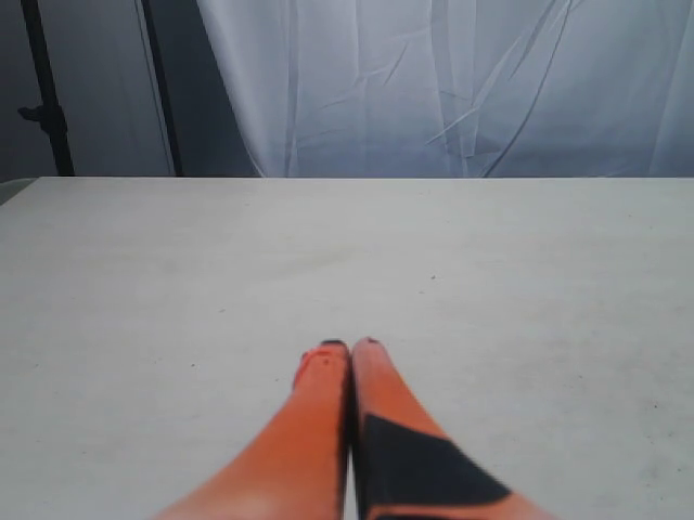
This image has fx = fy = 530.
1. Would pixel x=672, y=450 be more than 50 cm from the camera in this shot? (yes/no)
no
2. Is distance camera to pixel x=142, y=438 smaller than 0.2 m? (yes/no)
no
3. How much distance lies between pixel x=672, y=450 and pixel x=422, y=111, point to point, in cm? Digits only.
50.2
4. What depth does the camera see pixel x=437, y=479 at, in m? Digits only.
0.067
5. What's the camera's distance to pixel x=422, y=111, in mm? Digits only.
718
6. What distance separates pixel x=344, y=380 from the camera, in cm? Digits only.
9.6
